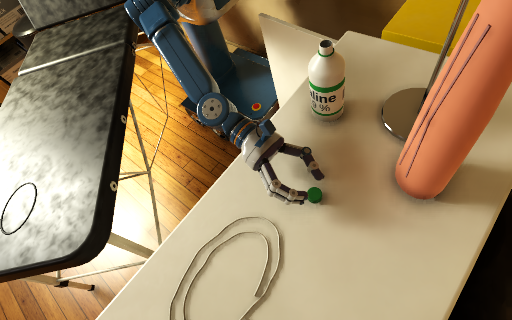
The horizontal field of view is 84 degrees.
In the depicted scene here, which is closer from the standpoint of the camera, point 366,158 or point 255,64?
point 366,158

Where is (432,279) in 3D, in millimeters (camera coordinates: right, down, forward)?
(285, 193, 457)

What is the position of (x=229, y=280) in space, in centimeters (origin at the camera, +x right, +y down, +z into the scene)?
(-4.9, 22.4, 52.8)

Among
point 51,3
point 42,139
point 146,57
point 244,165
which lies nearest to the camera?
point 244,165

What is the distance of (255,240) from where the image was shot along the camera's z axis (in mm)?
555

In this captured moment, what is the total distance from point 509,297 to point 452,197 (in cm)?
21.1

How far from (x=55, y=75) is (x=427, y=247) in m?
1.47

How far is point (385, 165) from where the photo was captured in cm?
57.3

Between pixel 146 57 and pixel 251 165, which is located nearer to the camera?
pixel 251 165

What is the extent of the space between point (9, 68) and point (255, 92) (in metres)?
2.10

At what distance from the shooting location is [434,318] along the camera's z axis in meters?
0.43

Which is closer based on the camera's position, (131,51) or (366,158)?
(366,158)

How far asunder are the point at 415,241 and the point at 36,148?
3.911 feet

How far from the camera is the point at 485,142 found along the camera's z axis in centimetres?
55.1

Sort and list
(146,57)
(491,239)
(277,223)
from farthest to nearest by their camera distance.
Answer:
(146,57)
(491,239)
(277,223)

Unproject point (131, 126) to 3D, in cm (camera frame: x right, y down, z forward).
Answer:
(-85.0, -22.9, 193.8)

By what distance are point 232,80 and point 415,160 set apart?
1235 millimetres

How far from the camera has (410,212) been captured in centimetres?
51.7

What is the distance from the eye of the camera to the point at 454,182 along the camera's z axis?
20.71 inches

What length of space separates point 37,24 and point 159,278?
63.26 inches

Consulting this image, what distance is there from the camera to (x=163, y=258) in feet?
1.90

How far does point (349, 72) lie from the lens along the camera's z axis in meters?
0.72

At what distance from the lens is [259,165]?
53.7cm
